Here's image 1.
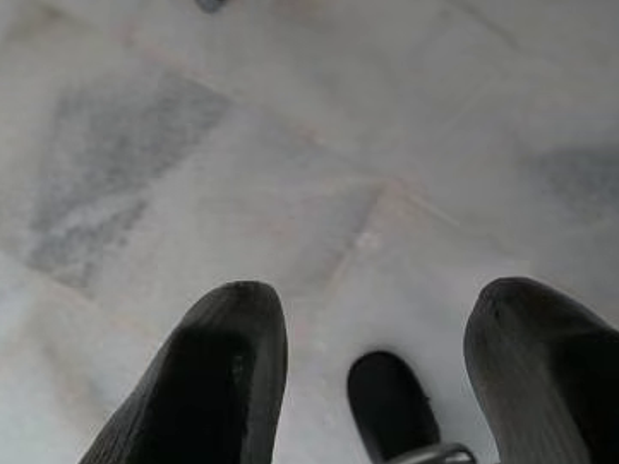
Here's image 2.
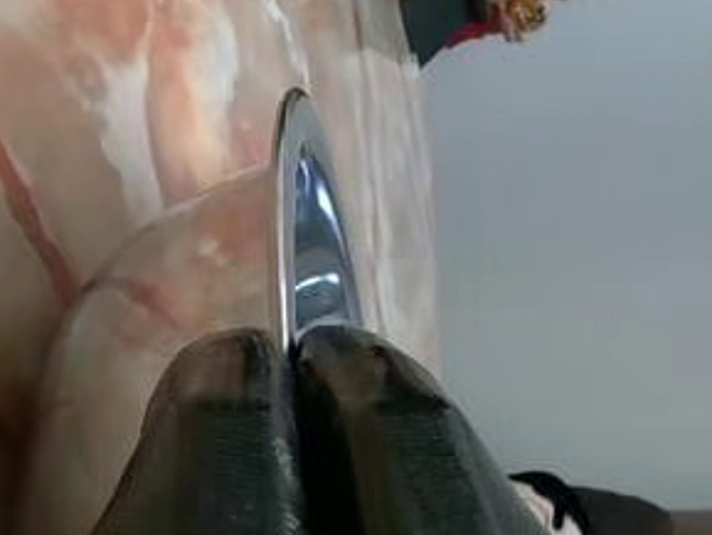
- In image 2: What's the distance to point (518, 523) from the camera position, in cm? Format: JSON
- {"value_cm": 6.8}
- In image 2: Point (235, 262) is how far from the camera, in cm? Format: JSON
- {"value_cm": 13.5}
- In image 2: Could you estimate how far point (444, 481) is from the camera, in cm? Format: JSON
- {"value_cm": 6.8}
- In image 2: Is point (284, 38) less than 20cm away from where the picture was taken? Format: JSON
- {"value": false}
